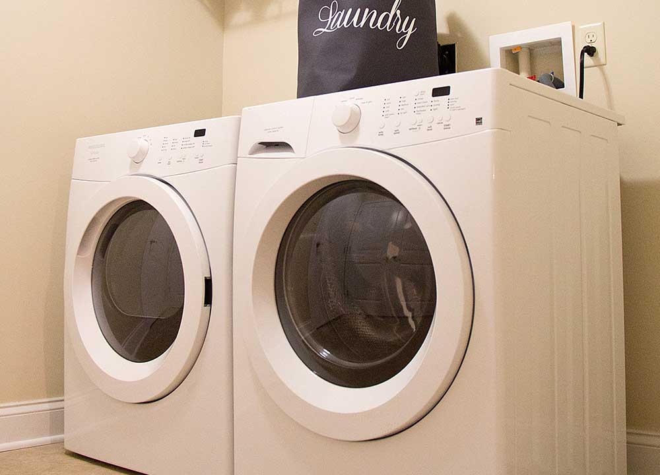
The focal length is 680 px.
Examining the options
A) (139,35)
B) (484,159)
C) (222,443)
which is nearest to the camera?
(484,159)

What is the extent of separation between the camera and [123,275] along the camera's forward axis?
64.9 inches

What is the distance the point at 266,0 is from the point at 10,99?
944mm

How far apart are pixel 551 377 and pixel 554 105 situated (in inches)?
19.5

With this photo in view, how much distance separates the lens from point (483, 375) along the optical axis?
1.07m

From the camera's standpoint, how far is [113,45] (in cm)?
210

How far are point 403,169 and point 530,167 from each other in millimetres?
220

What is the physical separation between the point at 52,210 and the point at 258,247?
867 mm

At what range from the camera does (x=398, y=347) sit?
47.2 inches

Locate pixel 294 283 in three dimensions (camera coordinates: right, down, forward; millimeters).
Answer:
(-71, 90, 1344)

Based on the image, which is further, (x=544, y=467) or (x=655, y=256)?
(x=655, y=256)

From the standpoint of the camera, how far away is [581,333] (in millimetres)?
1318

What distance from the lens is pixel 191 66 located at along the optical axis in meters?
2.37

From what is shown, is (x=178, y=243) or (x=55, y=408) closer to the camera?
(x=178, y=243)

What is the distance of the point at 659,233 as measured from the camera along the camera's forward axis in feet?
5.14

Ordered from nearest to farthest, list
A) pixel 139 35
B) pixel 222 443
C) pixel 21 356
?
pixel 222 443 → pixel 21 356 → pixel 139 35

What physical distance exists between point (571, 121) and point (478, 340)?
513 mm

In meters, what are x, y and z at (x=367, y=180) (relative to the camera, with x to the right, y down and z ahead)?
(0.07, -0.10, 1.21)

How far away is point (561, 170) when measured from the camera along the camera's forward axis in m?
1.27

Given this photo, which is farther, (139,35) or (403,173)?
(139,35)

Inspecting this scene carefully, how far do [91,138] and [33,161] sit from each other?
252 mm

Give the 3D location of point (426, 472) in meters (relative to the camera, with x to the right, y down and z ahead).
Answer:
(0.16, 0.39, 1.13)

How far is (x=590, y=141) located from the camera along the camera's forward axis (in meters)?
1.38
